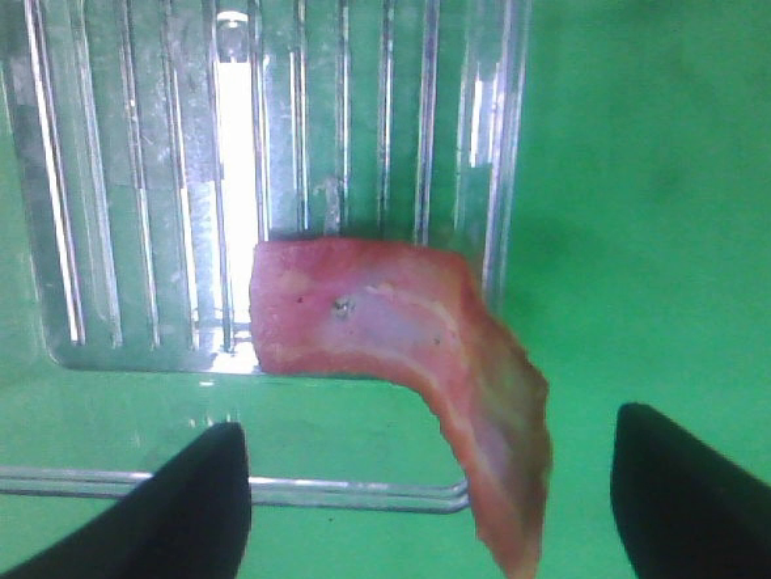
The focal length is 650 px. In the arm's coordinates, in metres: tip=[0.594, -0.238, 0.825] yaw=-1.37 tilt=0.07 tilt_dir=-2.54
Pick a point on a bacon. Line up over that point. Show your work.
Bacon: pixel (392, 328)
Going straight down, the gripper lands at: (408, 307)
Gap right in the picture: about -0.005 m
Gap up in the picture: about -0.007 m
Picture right, in the arm's axes = (cos(yaw), sin(yaw)) = (cos(-1.37), sin(-1.37)) = (0.199, -0.980)
Picture up, in the arm's axes = (-sin(yaw), cos(yaw)) = (0.980, 0.199)
Move = gap right * picture right + gap up * picture up = -0.005 * (0.199, -0.980) + (-0.007) * (0.980, 0.199) = (-0.008, 0.004) m
New position = tip + move = (0.594, -0.238) + (-0.008, 0.004) = (0.586, -0.234) m
Distance to move = sqrt((-0.008)^2 + 0.004^2) = 0.009 m
Lined up before moving (within 0.02 m)? 0.009 < 0.02, so yes
